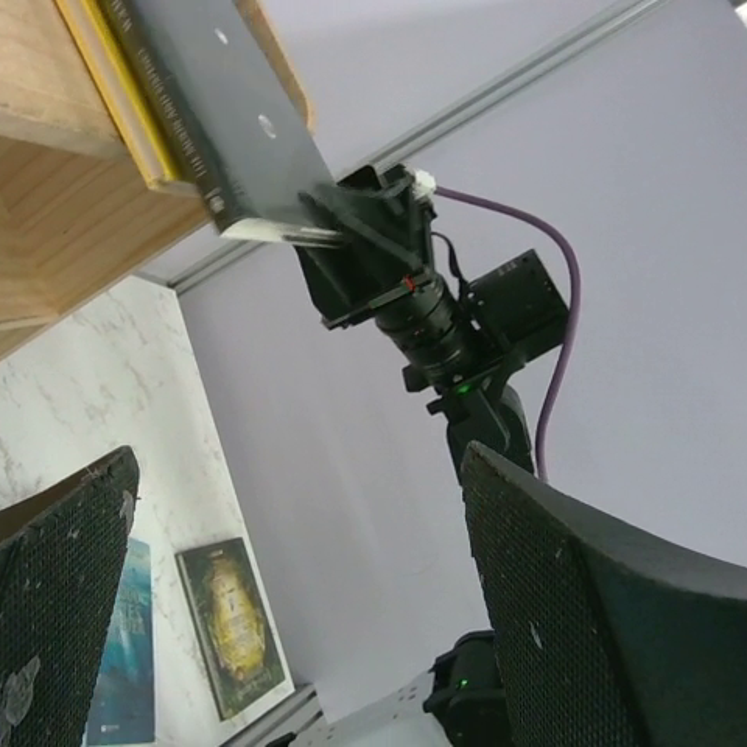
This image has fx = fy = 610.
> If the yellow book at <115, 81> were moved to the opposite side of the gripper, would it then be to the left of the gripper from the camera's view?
no
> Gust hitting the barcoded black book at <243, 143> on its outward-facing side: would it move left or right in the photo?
right
